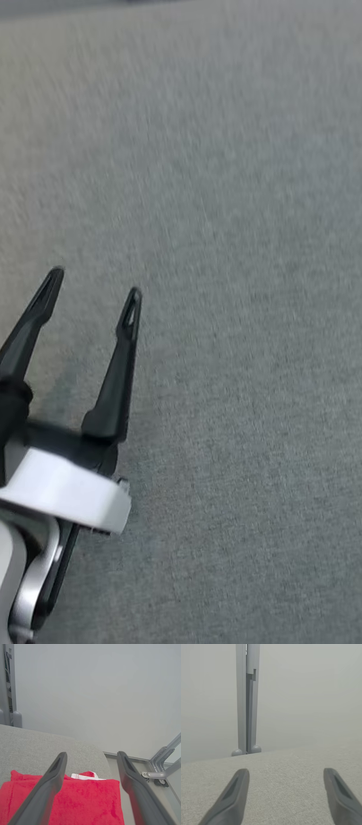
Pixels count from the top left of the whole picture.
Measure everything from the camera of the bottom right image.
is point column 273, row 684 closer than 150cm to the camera Yes
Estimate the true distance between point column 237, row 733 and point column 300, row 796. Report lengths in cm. 44.6cm
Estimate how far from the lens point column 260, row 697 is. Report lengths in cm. 67.4cm
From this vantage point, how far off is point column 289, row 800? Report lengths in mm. 248mm
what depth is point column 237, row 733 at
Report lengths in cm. 66.7cm
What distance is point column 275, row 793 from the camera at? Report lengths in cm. 26.2cm
